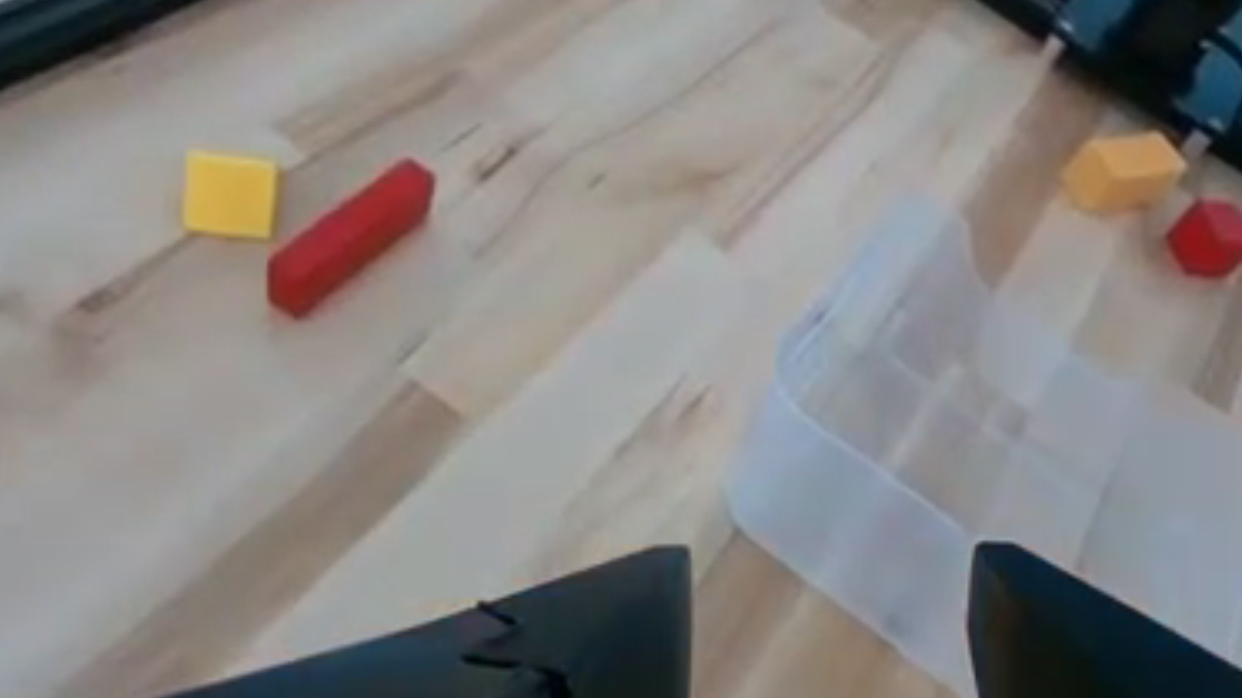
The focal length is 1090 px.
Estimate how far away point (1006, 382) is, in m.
0.497
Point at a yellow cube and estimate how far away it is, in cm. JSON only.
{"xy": [228, 208], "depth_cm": 40.1}
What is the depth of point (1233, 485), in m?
0.508
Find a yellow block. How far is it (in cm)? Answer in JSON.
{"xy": [1126, 168], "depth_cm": 58.3}
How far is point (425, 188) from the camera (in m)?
0.425
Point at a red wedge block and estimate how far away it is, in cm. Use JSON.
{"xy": [382, 212], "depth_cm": 40.6}
